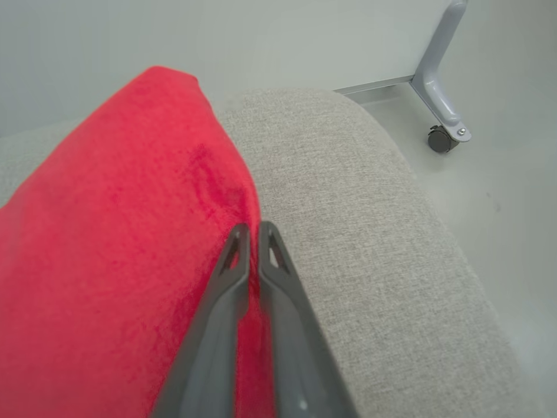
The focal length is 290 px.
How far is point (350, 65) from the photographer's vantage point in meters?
0.65

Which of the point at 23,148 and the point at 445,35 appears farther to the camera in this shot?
the point at 445,35

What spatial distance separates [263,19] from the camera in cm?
50.0

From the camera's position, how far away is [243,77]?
58.4cm

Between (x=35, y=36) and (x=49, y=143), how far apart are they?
329 mm

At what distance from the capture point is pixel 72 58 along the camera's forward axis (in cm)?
43.7

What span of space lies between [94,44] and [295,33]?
1.147 feet

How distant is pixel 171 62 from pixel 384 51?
0.45 m

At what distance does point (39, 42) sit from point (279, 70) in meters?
0.42

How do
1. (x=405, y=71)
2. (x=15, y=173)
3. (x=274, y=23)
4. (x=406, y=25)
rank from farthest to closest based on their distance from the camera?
(x=405, y=71)
(x=406, y=25)
(x=274, y=23)
(x=15, y=173)

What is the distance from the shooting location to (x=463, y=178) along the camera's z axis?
0.60m

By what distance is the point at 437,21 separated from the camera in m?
0.62

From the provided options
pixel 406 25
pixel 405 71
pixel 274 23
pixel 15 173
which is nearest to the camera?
pixel 15 173

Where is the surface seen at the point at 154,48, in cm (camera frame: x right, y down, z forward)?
(-21.1, -27.5, 47.4)

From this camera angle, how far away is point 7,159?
204mm

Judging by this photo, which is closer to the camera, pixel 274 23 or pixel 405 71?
pixel 274 23

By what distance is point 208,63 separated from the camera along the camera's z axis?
0.53 metres

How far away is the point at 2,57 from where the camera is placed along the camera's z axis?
0.39 meters

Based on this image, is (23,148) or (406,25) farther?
(406,25)

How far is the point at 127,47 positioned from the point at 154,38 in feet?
0.16

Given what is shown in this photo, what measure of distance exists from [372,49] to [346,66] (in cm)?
6.0

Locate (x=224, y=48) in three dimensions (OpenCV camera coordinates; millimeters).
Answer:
(-97, -291, 519)

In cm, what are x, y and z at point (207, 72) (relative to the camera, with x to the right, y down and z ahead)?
(-13.5, -26.1, 54.7)
